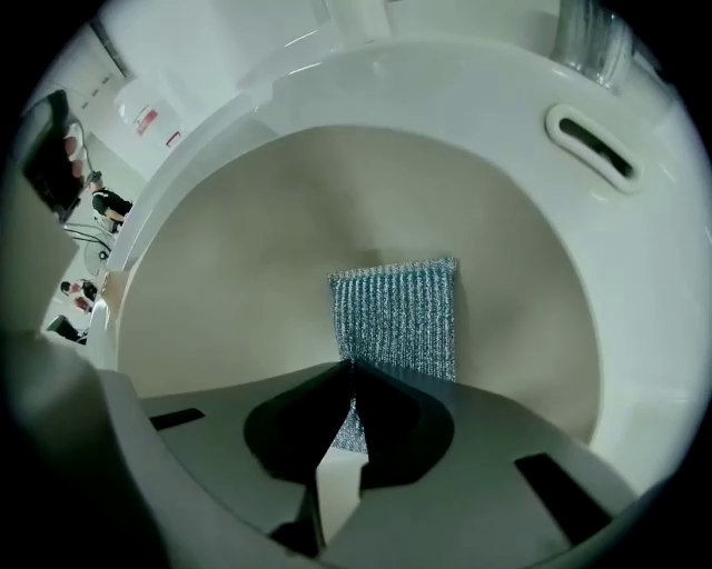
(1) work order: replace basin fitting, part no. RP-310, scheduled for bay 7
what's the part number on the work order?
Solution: the part number is RP-310.
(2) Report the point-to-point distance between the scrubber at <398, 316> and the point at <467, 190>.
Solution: ~3.5 inches
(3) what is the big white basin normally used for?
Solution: holding water for washing
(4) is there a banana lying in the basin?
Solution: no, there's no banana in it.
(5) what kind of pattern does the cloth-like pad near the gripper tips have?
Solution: it has thin ridged stripes running along it.
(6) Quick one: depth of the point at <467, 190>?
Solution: ~3.1 inches
